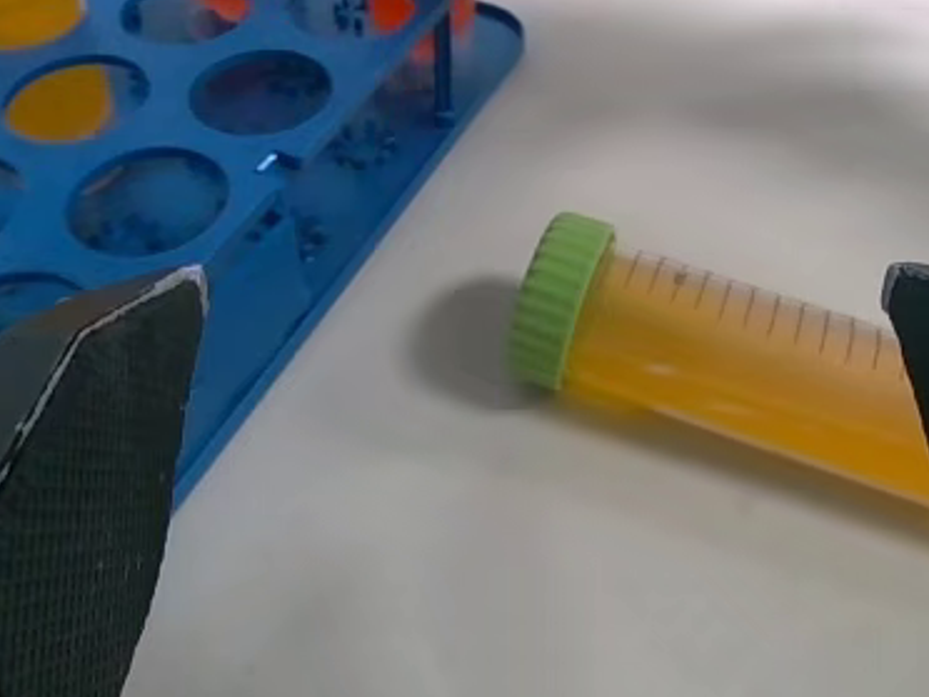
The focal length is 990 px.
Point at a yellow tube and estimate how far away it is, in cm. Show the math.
Position in the image: (618, 328)
Edges: (718, 431), (770, 293)
Apparent size = sqrt((770 - 718)^2 + (431 - 293)^2) = 147 px
Actual size ≈ 2.7 cm
Distance from the camera = focal length * actual size / apparent size = 990 * 2.7 / 147 = 18.2 cm
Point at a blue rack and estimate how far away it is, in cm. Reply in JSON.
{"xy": [273, 133], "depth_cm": 19.6}
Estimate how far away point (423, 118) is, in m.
0.25
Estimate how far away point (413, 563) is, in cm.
17.0
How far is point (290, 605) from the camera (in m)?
0.16
